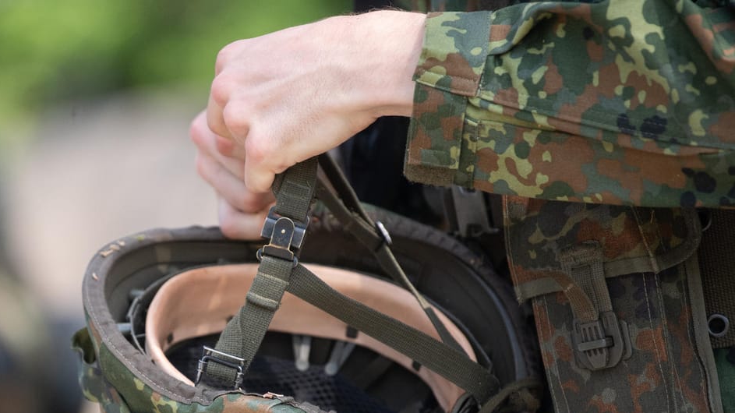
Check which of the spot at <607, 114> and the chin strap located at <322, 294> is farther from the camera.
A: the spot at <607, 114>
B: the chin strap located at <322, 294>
B
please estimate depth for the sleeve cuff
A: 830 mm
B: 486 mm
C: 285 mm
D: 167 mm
A
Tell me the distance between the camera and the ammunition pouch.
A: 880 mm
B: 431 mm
A
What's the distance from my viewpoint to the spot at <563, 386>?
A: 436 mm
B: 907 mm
B
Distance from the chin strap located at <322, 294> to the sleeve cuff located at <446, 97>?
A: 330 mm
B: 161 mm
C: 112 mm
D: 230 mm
B
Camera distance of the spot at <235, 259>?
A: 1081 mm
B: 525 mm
A
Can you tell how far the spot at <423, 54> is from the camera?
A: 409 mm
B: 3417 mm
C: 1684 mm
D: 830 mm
D
